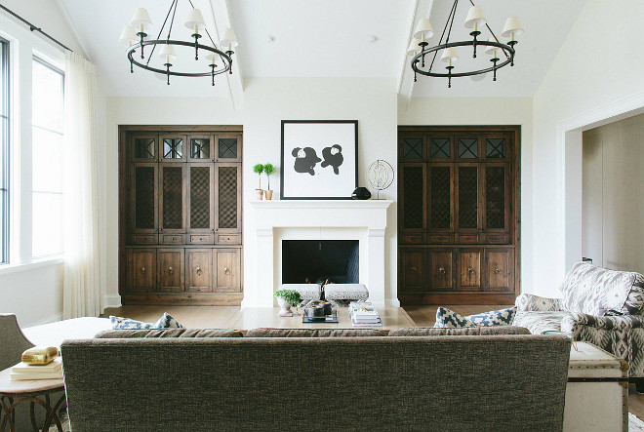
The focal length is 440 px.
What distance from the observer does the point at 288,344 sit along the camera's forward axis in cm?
181

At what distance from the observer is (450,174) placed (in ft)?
20.3

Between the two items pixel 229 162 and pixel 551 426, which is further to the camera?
pixel 229 162

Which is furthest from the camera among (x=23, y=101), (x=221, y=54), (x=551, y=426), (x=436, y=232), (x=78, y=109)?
(x=436, y=232)

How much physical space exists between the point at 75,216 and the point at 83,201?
209 mm

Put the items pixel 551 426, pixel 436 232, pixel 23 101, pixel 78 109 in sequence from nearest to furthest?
1. pixel 551 426
2. pixel 23 101
3. pixel 78 109
4. pixel 436 232

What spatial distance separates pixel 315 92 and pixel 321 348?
180 inches

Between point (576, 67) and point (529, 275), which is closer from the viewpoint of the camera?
point (576, 67)

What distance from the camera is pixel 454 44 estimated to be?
299 cm

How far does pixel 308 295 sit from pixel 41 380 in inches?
120

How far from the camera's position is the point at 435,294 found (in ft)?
20.3

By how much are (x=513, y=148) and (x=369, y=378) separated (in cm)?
529

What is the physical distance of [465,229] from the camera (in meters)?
6.18

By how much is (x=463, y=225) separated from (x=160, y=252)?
4.30 metres

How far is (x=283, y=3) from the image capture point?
4.88 m

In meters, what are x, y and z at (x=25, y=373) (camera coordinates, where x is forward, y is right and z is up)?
(2.07, -1.41, -0.75)

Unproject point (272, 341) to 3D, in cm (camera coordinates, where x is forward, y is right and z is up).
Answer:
(181, -20, -52)

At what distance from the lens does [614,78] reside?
435 centimetres

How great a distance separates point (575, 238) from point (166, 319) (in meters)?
5.01

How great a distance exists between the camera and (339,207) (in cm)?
563

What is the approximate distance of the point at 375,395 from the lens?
1821 millimetres

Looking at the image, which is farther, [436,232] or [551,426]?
[436,232]

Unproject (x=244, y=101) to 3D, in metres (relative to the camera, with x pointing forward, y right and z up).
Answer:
(5.77, -1.03, 1.51)
